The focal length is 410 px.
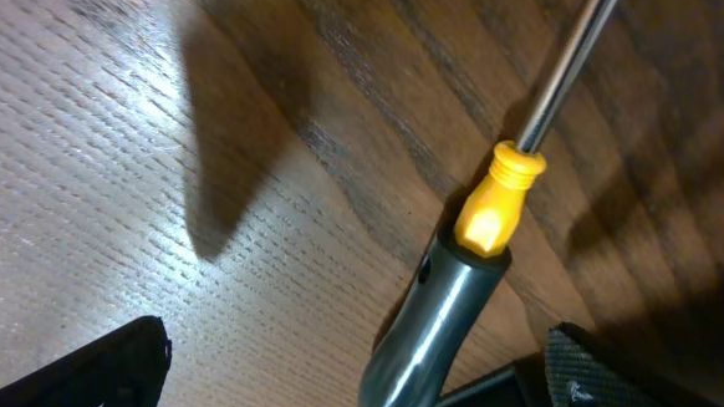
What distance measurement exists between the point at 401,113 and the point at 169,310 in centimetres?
8.7

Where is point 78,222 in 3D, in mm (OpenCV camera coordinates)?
(-69, 5, 98)

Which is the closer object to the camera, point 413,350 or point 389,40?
point 389,40

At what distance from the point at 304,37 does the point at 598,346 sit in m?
0.082

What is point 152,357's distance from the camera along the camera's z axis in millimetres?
89

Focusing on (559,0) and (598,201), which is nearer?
(559,0)

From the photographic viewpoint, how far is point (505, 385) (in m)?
0.135

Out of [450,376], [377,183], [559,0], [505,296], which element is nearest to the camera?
[559,0]

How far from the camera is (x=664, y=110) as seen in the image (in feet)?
0.278

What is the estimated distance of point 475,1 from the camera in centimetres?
7.2

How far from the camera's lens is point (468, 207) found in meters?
0.091

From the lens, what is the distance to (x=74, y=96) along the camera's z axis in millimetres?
80

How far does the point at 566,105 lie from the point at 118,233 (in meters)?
0.108

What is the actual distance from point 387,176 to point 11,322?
120mm

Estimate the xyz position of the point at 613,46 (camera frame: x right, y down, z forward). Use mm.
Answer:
(49, -30, 77)

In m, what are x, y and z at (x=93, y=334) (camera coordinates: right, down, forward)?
(-0.082, 0.040, 0.122)

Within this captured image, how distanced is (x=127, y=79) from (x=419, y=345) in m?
0.090

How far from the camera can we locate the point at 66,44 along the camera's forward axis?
74mm

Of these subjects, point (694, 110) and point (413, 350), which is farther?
point (413, 350)

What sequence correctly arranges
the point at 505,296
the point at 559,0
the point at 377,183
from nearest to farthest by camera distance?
the point at 559,0 → the point at 377,183 → the point at 505,296

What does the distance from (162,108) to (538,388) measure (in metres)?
0.134

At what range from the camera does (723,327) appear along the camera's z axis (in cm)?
12.7

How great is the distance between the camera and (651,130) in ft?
0.287
